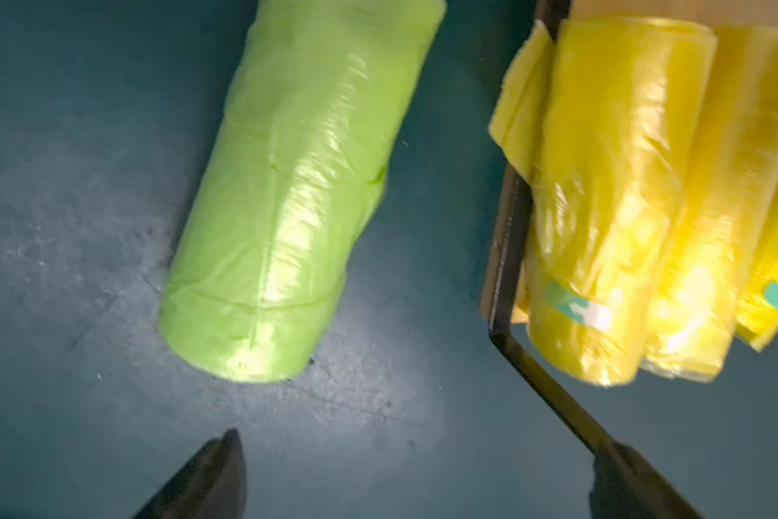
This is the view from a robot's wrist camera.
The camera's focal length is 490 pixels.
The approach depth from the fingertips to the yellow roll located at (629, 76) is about 3.8 inches.
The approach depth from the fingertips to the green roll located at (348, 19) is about 3.1 inches.
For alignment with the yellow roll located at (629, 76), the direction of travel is right.
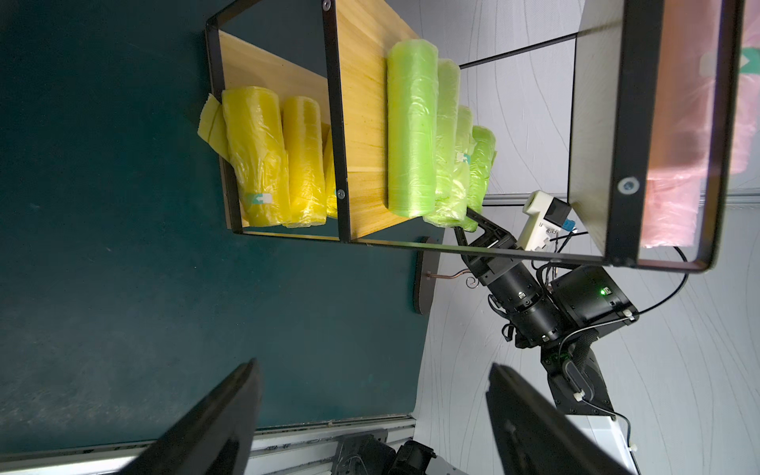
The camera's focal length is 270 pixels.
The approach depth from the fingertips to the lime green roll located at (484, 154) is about 12.4 inches.
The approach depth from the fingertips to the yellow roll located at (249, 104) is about 8.4 inches.
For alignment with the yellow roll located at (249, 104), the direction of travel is left.
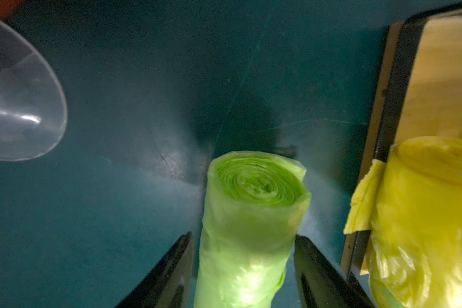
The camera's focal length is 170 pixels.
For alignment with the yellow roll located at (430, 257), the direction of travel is right.
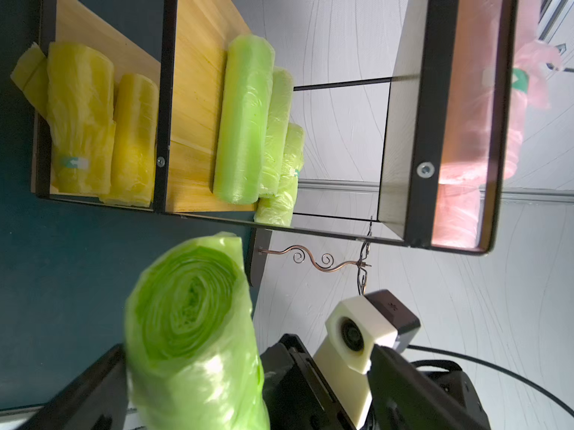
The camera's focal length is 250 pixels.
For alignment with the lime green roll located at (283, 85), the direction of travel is right.
